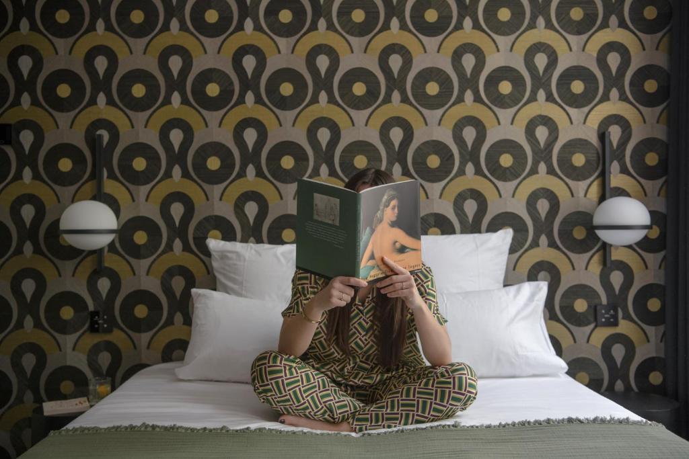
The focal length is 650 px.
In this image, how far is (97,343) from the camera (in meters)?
2.97

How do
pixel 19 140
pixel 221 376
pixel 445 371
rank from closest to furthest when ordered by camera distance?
1. pixel 445 371
2. pixel 221 376
3. pixel 19 140

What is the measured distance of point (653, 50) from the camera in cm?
295

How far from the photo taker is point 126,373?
2.97 meters

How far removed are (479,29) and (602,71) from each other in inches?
23.3

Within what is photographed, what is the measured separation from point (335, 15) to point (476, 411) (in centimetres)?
185

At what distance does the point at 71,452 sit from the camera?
1.65 metres

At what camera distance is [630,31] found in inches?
116

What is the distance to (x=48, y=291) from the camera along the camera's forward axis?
296 cm

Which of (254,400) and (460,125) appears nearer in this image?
(254,400)

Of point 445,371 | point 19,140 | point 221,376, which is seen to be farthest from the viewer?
point 19,140

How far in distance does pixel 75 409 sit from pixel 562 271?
217 cm

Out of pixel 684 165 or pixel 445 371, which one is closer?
pixel 445 371

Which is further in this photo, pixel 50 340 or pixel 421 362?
pixel 50 340

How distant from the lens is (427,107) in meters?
2.97

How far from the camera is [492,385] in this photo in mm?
2400

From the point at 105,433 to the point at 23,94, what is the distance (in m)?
1.84

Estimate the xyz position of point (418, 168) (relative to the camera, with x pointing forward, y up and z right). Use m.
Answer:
(2.96, 0.28, 0.34)

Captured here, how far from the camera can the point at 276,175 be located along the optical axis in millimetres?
2969

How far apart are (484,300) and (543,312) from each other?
0.52 m

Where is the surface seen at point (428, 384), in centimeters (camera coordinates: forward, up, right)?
(193, -46, 25)

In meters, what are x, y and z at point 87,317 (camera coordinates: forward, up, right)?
(2.97, -0.40, -1.17)

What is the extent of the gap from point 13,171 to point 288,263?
1.35 metres
